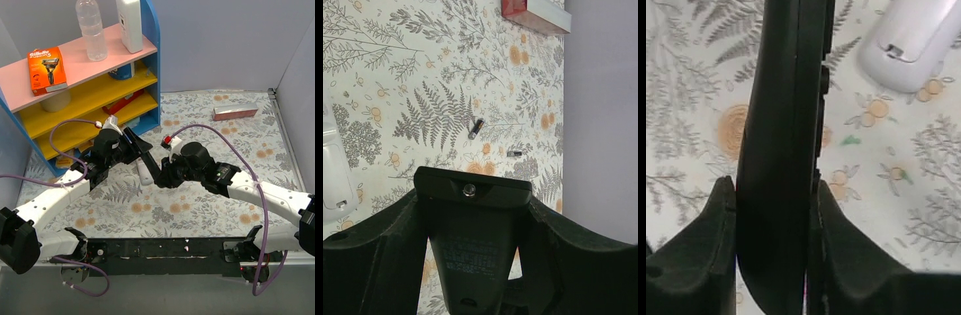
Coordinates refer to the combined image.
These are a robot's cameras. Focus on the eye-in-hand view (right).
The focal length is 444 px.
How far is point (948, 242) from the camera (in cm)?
26.2
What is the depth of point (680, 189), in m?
0.332
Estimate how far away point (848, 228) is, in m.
0.100
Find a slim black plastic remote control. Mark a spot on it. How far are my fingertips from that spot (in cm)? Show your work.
Where the fingertips would meet: pixel (777, 190), depth: about 14.9 cm
Slim black plastic remote control: pixel (786, 61), depth: about 10.3 cm
Forward = object depth - fingertip depth = 10.3 - 14.9 = -4.6 cm
Right of the fingertips: about 0.3 cm
Down from the fingertips: about -3.6 cm
Straight-line distance = sqrt(forward^2 + right^2 + down^2) = sqrt((-4.6)^2 + 0.3^2 + (-3.6)^2) = 5.8 cm
